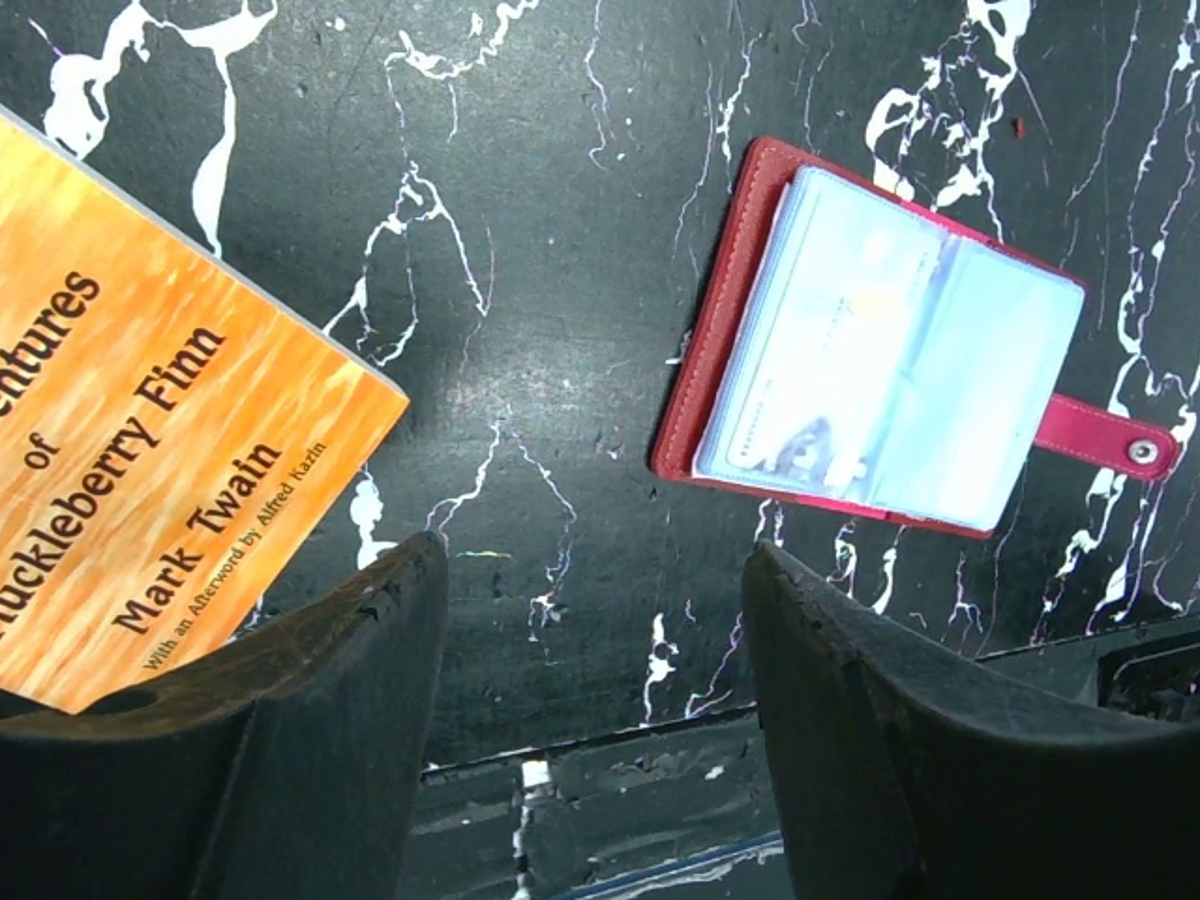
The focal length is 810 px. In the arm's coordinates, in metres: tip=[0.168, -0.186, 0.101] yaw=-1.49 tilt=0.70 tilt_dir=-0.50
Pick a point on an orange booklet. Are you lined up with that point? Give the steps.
Orange booklet: at (102, 439)
Where the gripper would land if it went straight down: (464, 434)
Gap right in the picture ≈ -0.084 m
Gap up in the picture ≈ 0.014 m
Picture right, in the arm's axes = (cos(yaw), sin(yaw)) = (cos(-1.49), sin(-1.49)) = (0.081, -0.997)
Picture up, in the arm's axes = (-sin(yaw), cos(yaw)) = (0.997, 0.081)
Move = gap right × picture right + gap up × picture up = -0.084 × (0.081, -0.997) + 0.014 × (0.997, 0.081) = (0.007, 0.085) m
New position = tip + move = (0.168, -0.186) + (0.007, 0.085) = (0.175, -0.101) m
Length of the move = √(0.007² + 0.085²) = 0.085 m
Lined up (within 0.02 m)? 0.085 ≥ 0.02, so no
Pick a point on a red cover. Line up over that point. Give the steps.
Red cover: at (1084, 432)
Where the gripper would land if it went straight down: (464, 434)
Gap right in the picture ≈ 0.254 m
Gap up in the picture ≈ -0.027 m
Picture right, in the arm's axes = (cos(yaw), sin(yaw)) = (cos(-1.49), sin(-1.49)) = (0.081, -0.997)
Picture up, in the arm's axes = (-sin(yaw), cos(yaw)) = (0.997, 0.081)
Move = gap right × picture right + gap up × picture up = 0.254 × (0.081, -0.997) + (-0.027) × (0.997, 0.081) = (-0.006, -0.255) m
New position = tip + move = (0.168, -0.186) + (-0.006, -0.255) = (0.162, -0.441) m
Length of the move = √((-0.006)² + (-0.255)²) = 0.255 m
Lined up before moving (within 0.02 m)? 0.255 ≥ 0.02, so no
